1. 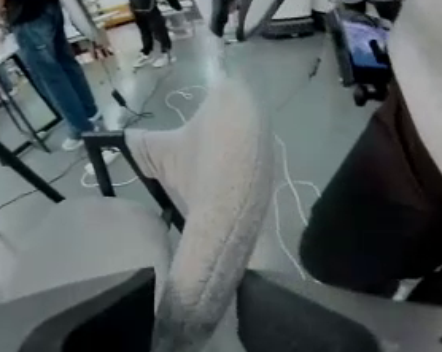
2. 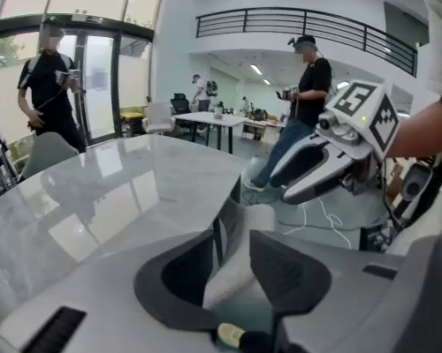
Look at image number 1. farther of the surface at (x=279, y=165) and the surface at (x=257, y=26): The surface at (x=279, y=165)
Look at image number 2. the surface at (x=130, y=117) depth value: 8.8 feet
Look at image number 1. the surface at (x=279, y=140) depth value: 4.5 feet
